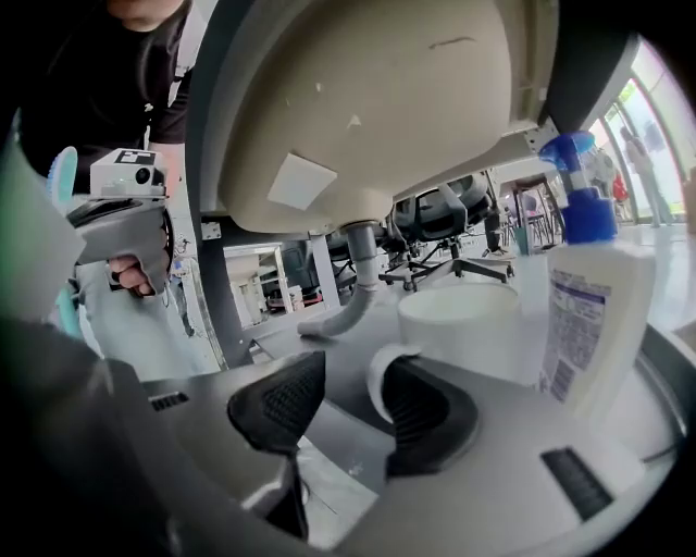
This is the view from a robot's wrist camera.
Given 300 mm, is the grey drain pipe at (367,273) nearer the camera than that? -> yes
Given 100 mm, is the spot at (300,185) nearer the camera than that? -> no
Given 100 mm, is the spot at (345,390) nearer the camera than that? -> no
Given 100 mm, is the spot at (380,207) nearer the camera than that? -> no
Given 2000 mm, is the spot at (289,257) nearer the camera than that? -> yes
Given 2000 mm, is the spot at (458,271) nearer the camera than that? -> yes
